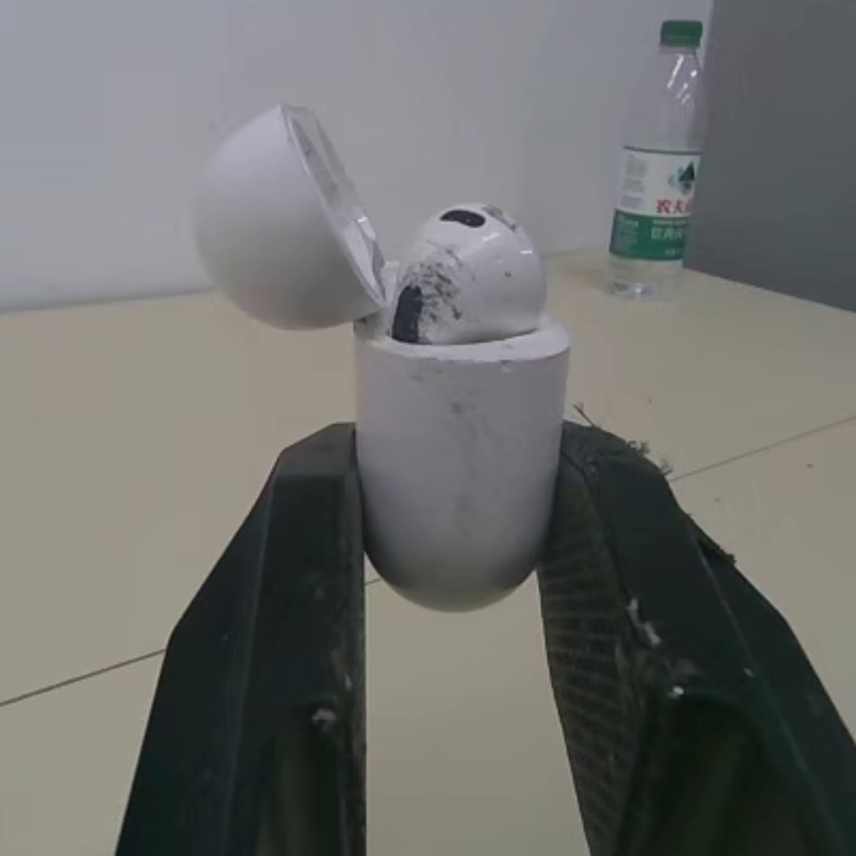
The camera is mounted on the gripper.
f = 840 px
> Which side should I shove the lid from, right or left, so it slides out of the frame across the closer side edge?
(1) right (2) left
(1) right
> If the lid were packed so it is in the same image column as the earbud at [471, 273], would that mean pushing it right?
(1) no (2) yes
(2) yes
